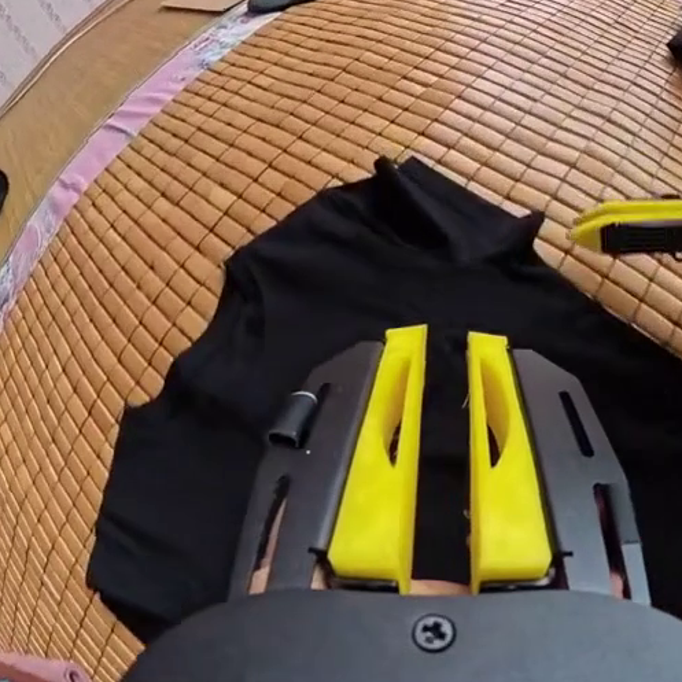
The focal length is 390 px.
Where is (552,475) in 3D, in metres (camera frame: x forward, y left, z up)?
(0.066, -0.041, -0.028)

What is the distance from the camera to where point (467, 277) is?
309mm

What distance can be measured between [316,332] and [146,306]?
210mm

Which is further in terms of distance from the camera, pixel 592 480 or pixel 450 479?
pixel 450 479

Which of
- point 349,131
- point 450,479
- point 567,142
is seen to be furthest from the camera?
point 349,131

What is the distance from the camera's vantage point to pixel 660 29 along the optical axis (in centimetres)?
34.8

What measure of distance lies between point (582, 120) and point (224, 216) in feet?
1.382

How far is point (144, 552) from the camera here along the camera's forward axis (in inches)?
13.01

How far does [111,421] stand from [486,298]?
0.398 m

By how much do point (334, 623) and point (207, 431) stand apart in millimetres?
321

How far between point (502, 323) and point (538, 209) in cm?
12.8

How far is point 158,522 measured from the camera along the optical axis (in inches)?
13.15

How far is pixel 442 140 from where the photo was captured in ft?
1.222

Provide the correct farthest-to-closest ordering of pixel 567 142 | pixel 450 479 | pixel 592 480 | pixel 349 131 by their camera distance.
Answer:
1. pixel 349 131
2. pixel 567 142
3. pixel 450 479
4. pixel 592 480

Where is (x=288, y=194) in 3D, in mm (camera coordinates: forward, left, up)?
(401, 61, 154)

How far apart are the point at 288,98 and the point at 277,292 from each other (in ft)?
0.944

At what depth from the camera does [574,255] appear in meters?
0.298

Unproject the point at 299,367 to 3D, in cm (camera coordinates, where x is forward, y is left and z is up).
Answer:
(33.5, 3.6, -2.2)

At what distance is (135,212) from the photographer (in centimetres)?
46.5

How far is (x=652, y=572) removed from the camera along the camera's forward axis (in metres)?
0.200

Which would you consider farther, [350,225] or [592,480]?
[350,225]

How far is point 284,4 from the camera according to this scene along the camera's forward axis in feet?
1.797

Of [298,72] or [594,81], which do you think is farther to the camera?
[298,72]
